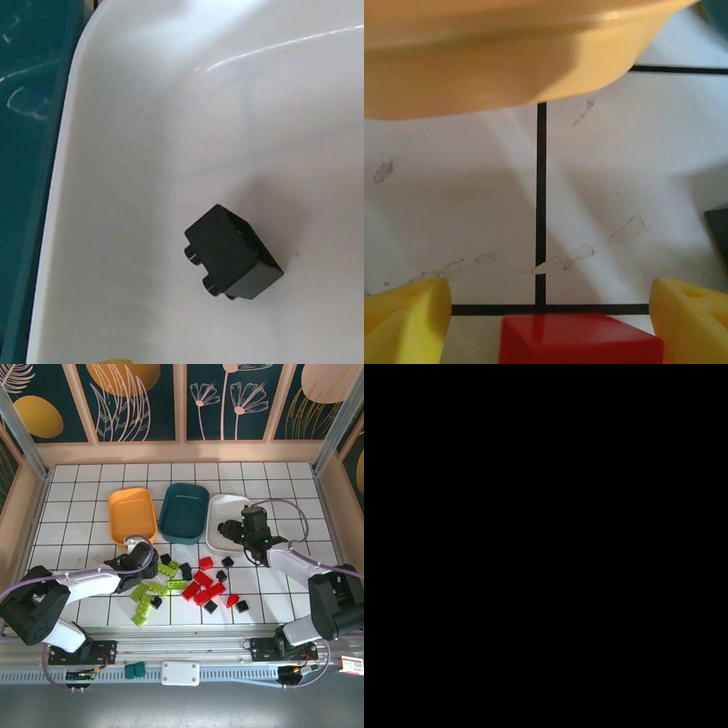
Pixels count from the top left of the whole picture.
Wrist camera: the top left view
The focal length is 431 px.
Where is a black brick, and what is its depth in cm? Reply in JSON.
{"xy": [234, 252], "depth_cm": 16.6}
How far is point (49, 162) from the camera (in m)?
0.17
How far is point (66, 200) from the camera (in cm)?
16.9
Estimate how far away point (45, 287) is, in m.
0.16
